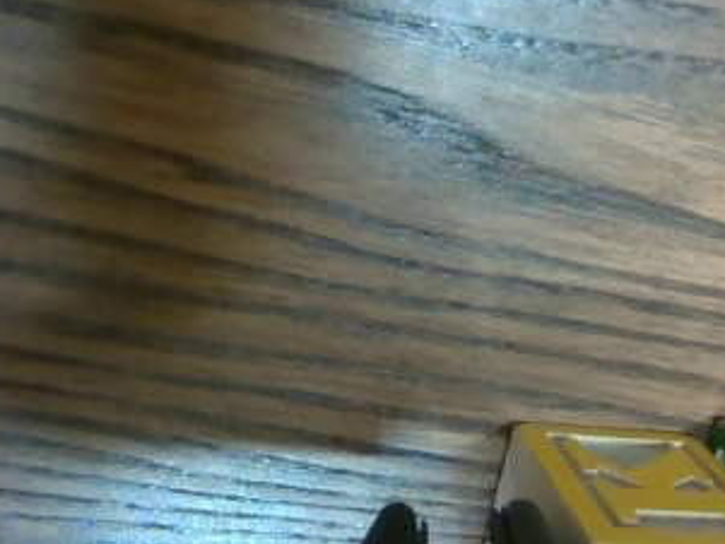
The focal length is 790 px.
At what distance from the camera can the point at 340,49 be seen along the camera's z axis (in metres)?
0.09

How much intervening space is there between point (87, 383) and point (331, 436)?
0.03 meters

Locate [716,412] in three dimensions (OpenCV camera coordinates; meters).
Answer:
(0.054, 0.022, 0.114)

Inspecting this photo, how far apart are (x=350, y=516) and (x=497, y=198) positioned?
49 millimetres

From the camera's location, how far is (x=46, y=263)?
3.80 inches

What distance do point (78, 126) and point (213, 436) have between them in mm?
42

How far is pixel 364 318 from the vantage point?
0.10 meters

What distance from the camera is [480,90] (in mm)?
96

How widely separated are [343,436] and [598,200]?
0.154 feet

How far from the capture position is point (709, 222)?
10.5 centimetres

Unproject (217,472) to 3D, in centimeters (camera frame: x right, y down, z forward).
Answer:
(-1.9, 2.7, 10.7)

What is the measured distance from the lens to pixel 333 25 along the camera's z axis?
0.303 ft

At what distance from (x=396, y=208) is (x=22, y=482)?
0.193ft

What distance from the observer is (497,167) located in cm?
10.0

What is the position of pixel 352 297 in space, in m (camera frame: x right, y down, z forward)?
(-0.001, 0.003, 0.102)

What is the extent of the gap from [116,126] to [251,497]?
0.05 metres

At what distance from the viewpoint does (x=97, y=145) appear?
93 mm

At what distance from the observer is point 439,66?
0.10 m
